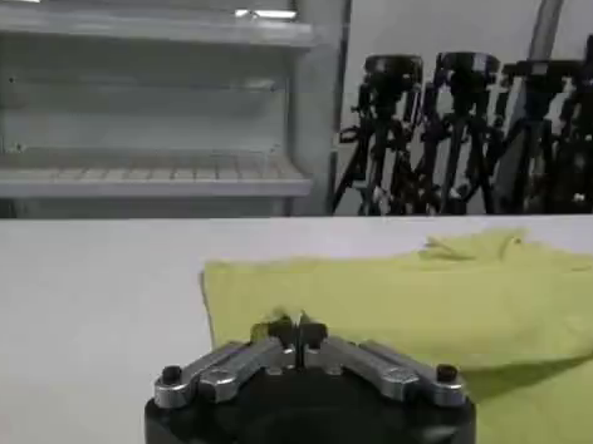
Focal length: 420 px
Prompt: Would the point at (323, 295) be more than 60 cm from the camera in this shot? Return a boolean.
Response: False

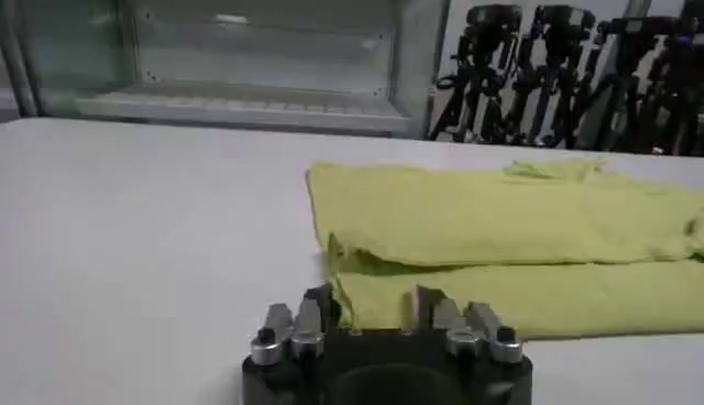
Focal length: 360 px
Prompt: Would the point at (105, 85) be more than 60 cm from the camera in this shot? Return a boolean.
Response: True

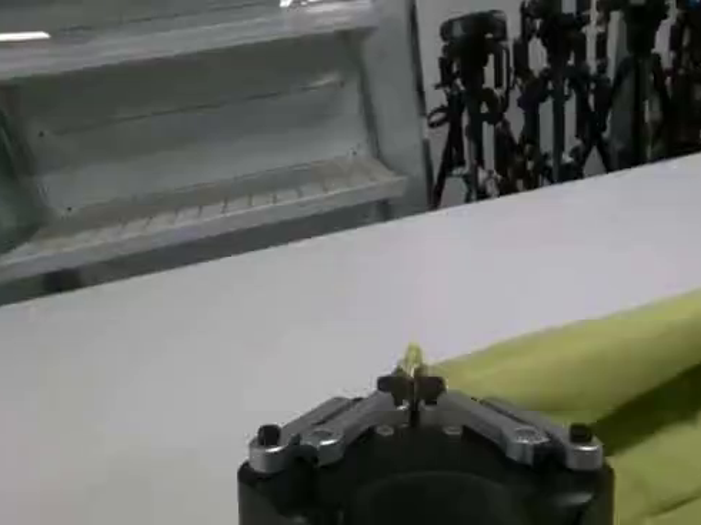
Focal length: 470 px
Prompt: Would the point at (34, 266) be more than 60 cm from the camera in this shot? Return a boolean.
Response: True

